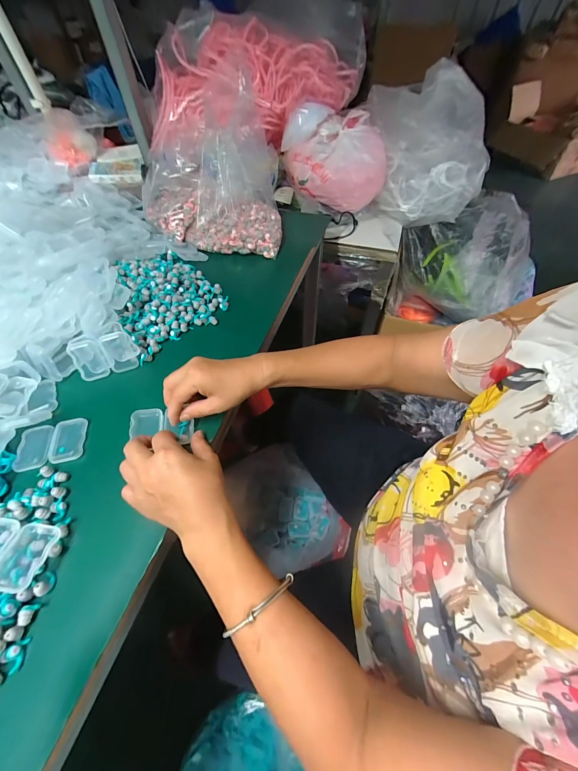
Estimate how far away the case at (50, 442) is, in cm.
35.7
